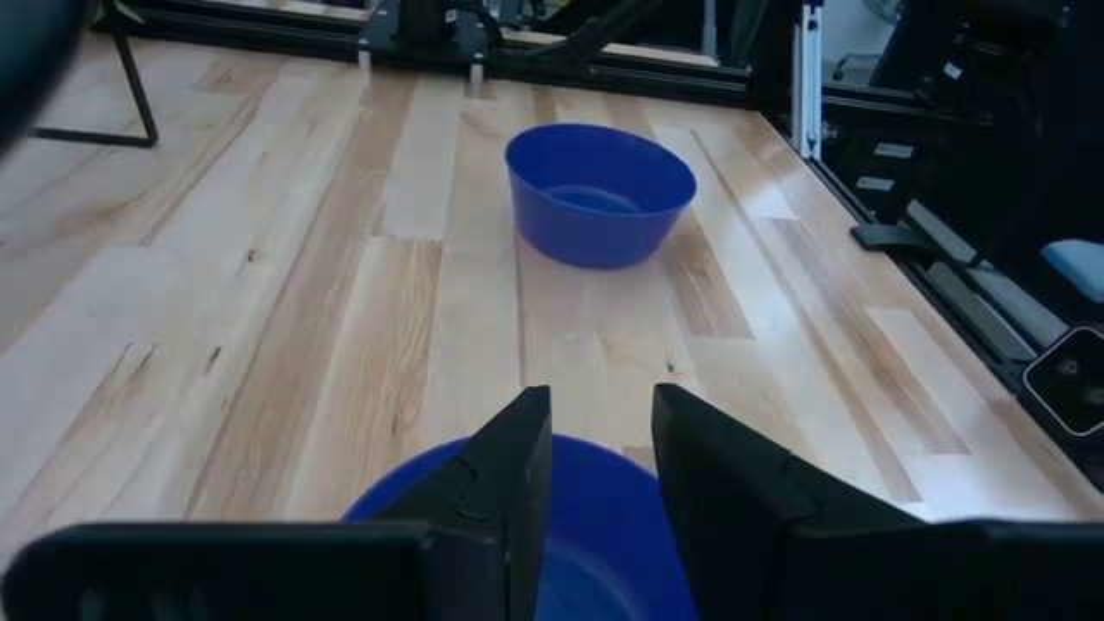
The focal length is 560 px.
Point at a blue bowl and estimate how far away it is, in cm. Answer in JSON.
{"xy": [604, 188], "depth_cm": 40.7}
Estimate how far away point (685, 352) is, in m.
0.297
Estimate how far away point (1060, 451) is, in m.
0.279
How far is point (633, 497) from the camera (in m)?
0.183
